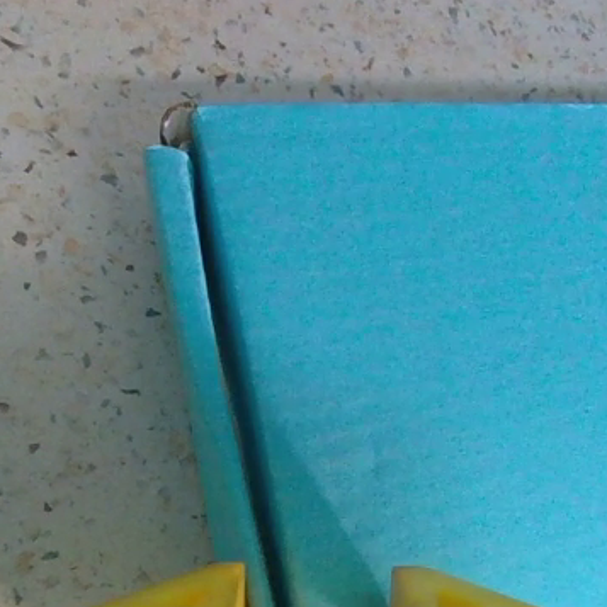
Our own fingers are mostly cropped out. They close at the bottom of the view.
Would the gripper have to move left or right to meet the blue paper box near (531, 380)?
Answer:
Right
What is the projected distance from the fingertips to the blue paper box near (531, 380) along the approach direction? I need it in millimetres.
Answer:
39 millimetres
